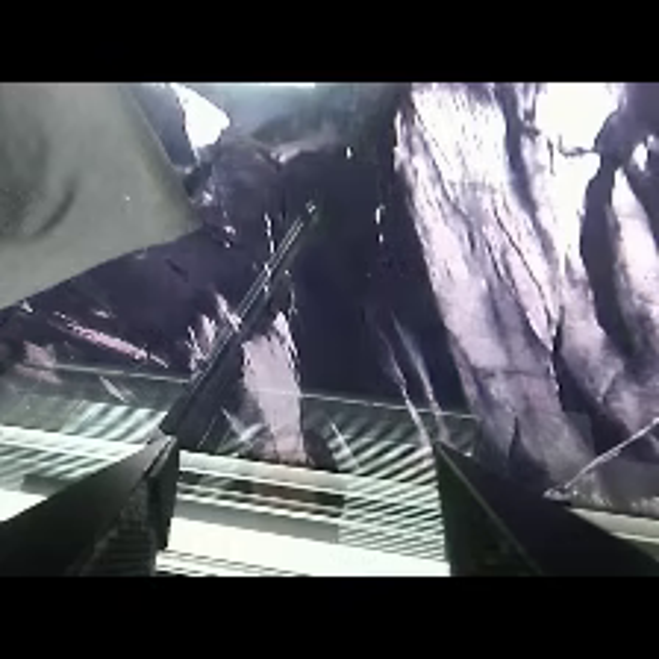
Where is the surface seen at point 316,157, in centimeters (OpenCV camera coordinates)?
(1.0, -7.8, 25.4)

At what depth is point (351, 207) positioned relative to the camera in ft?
0.855

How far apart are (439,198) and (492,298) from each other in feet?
0.149

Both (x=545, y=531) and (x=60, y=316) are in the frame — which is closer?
(x=545, y=531)

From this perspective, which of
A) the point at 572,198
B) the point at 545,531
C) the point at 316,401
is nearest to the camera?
the point at 545,531

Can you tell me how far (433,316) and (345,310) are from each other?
37 mm

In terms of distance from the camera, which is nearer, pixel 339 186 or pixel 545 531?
pixel 545 531

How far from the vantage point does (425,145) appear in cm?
24.1

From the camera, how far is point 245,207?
0.272 meters

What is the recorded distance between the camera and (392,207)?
0.256 meters

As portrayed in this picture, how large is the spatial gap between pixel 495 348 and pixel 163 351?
152 mm

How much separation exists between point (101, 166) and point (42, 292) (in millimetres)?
77

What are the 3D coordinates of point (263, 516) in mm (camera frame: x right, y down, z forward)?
(-13, 81, 362)

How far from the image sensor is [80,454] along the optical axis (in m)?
0.373

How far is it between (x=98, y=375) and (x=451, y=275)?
181mm

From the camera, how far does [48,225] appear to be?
0.984 feet

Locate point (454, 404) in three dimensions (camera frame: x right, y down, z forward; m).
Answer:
(0.073, 0.017, 0.295)

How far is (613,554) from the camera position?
0.078 meters

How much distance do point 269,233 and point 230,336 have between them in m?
0.055

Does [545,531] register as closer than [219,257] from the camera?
Yes

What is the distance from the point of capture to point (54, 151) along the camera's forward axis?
27.9 cm

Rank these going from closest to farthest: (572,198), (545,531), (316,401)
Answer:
(545,531), (572,198), (316,401)

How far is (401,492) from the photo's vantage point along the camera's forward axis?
1.080ft
